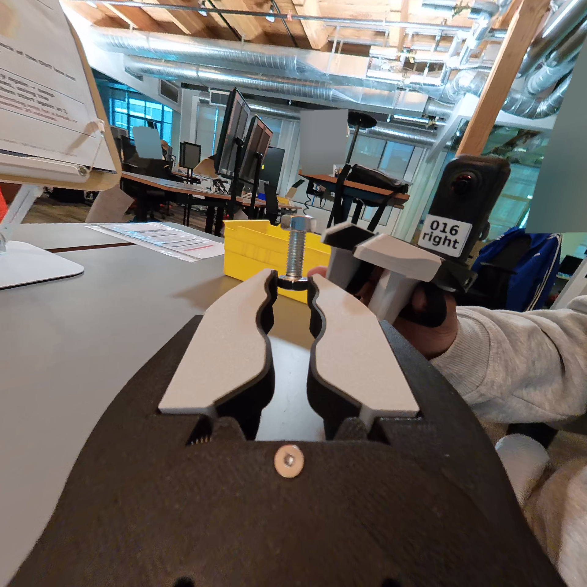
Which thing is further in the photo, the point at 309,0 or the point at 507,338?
the point at 309,0

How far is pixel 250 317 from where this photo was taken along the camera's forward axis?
0.094 m

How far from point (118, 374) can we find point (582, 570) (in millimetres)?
343

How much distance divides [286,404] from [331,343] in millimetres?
168

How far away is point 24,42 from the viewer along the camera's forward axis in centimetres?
26.8

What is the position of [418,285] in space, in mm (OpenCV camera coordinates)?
(85, -6, 168)

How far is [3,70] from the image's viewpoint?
24.9cm

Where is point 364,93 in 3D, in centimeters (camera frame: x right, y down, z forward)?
(122.7, -345.5, 425.2)

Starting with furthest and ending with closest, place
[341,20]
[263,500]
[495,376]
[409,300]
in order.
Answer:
1. [341,20]
2. [495,376]
3. [409,300]
4. [263,500]

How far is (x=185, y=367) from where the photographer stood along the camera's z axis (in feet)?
0.245

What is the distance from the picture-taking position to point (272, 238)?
1.371 feet

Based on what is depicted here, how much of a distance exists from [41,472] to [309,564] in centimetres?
18.5

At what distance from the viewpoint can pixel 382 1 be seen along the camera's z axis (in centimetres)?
312.4

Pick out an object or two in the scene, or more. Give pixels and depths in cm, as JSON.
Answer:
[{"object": "dark nut", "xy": [293, 282], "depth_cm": 13.1}]

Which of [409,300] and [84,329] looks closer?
[409,300]

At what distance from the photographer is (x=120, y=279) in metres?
0.372

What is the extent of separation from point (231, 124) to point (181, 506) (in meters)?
1.244

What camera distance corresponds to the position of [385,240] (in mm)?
131
